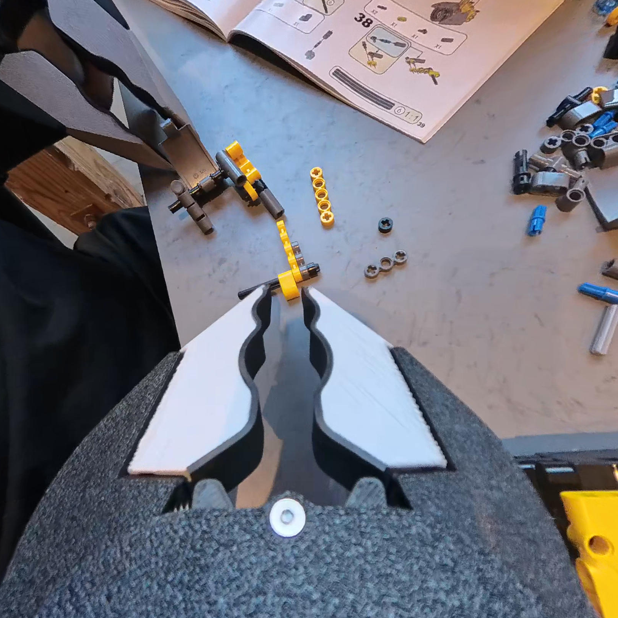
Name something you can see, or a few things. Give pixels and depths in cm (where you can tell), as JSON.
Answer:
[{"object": "yellow five-hole beam", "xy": [321, 197], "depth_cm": 18.6}, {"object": "black bush", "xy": [384, 225], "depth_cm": 17.5}, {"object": "black axle", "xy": [255, 289]}]

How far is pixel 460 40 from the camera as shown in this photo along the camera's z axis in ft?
0.675

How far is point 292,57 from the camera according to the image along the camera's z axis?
0.695 ft

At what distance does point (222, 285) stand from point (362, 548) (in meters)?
0.152

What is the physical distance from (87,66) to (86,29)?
5.6 centimetres

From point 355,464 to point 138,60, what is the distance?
24.2 cm

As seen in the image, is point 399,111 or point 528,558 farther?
point 399,111

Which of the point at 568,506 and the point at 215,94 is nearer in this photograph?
the point at 568,506

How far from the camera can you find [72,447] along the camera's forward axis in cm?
15.7

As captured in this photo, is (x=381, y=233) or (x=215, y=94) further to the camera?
(x=215, y=94)

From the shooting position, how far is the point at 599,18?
0.196 metres

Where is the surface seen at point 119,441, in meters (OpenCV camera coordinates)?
(-0.042, 0.030, 0.064)

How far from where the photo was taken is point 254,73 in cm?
23.0

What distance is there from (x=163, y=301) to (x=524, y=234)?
0.949 feet

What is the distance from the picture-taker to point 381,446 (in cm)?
6.7

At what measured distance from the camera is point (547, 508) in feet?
0.337

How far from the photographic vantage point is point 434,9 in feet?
0.710

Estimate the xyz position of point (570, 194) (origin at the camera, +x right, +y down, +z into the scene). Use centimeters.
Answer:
(12.5, -5.4, 15.9)
